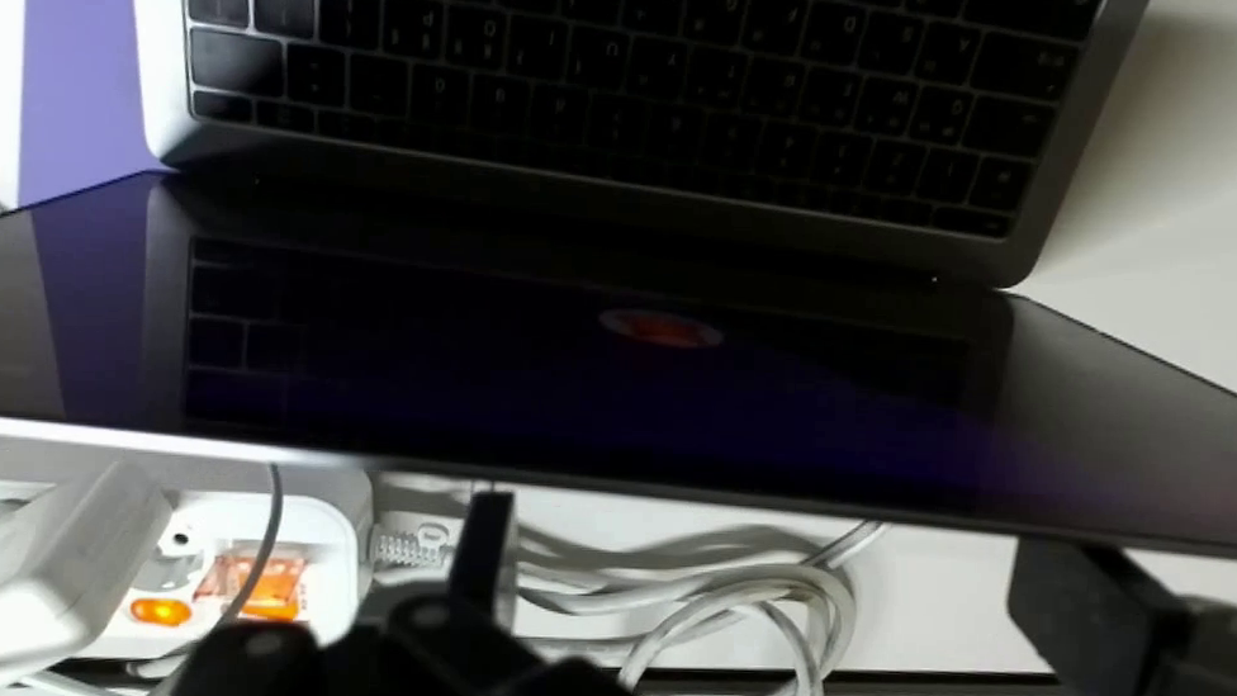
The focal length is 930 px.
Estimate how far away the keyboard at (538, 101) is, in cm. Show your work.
Real size ≈ 27.6 cm
Edges: (190, 101), (1058, 101)
Size in the image = 1058 - 190 = 868 px
Distance from the camera = focal length × real size / size in the image = 930 × 27.6 / 868 = 29.6 cm
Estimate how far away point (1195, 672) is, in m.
0.099
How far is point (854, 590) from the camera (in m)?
0.418
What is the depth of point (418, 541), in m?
0.366
